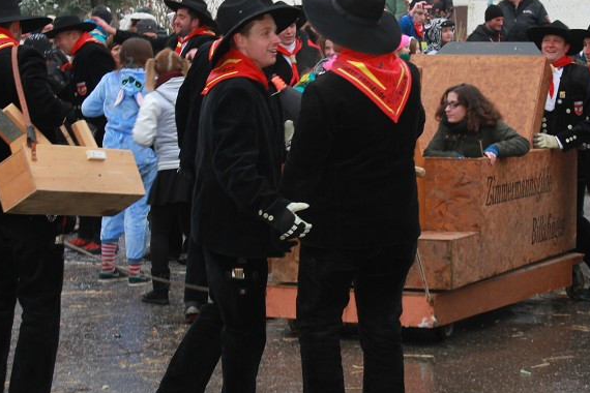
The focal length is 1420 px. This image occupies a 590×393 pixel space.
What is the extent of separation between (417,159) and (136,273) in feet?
9.08

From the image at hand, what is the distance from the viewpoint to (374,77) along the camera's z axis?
5890mm

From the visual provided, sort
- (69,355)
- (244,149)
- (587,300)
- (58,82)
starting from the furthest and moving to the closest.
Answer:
(58,82) > (587,300) > (69,355) > (244,149)

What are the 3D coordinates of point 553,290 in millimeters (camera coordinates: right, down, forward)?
(1751, 636, 9569)

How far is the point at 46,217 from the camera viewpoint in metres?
6.48

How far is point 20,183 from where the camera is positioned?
610 cm

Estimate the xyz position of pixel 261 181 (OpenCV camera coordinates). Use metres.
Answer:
(-0.14, -0.06, 5.82)

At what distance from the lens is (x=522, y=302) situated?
9.66 m

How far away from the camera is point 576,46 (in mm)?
10067

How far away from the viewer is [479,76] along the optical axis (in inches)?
389

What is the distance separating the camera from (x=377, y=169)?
5904mm

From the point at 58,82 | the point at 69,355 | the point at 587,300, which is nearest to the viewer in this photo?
the point at 69,355

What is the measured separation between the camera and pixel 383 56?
5.96m

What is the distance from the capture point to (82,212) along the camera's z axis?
20.6 ft

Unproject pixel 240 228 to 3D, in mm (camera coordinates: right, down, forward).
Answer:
(-229, 133, 6024)

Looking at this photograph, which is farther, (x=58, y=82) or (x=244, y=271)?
(x=58, y=82)

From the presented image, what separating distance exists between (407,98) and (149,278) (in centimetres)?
491

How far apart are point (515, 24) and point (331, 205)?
10.8 meters

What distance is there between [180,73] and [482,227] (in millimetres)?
2561

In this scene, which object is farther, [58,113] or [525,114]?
[525,114]

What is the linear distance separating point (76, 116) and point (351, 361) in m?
4.73

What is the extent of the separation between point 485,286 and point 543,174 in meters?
1.03

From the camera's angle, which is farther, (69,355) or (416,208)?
(69,355)
